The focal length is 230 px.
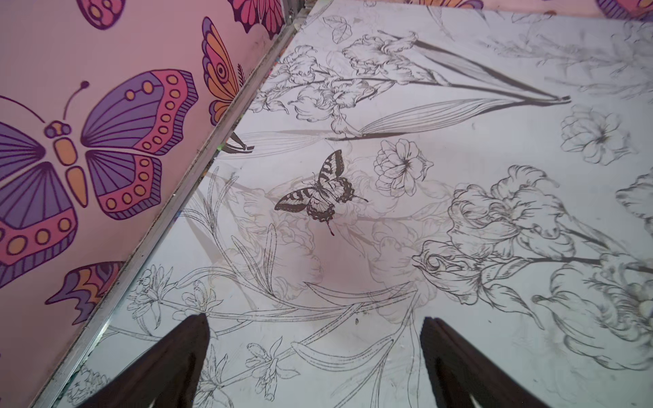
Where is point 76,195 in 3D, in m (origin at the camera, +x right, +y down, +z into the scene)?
(-0.239, -0.005, 0.225)

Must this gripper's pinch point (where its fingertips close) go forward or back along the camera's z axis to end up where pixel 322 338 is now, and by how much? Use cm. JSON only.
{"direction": "forward", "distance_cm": 8.6}

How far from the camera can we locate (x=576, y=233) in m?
0.183

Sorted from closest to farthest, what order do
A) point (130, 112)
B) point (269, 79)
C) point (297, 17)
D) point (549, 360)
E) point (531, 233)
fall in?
point (549, 360) → point (531, 233) → point (130, 112) → point (269, 79) → point (297, 17)

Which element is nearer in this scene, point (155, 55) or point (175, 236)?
point (175, 236)

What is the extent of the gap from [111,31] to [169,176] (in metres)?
0.147

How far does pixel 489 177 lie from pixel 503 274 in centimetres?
8.2

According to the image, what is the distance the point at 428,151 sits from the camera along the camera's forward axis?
0.233 m

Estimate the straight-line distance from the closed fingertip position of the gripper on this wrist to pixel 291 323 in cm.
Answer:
10.6

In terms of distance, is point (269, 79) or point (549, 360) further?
point (269, 79)

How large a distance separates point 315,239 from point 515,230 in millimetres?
169

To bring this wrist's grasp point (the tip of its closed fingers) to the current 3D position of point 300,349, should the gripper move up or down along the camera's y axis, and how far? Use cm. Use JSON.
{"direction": "down", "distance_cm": 6.0}

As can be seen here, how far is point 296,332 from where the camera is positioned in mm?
186

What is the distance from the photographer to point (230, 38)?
0.334 m

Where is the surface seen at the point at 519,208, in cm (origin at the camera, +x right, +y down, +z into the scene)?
(17.5, 0.6, 19.7)

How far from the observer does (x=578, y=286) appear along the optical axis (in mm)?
168

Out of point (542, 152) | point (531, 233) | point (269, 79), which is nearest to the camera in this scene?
point (531, 233)

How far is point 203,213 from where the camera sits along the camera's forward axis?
244mm

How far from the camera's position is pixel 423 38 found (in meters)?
0.300

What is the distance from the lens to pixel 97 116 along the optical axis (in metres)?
0.226

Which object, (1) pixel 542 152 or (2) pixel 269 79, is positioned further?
(2) pixel 269 79

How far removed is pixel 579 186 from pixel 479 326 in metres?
0.148

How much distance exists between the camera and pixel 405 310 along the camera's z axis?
0.180 m

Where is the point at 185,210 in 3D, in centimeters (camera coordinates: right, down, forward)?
(-14.4, 1.0, 25.0)

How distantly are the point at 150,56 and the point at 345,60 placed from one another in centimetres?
23.1

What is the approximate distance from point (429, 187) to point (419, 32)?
221 millimetres

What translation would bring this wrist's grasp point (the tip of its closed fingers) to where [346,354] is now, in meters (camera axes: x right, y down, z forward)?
(0.022, 0.059, 0.079)
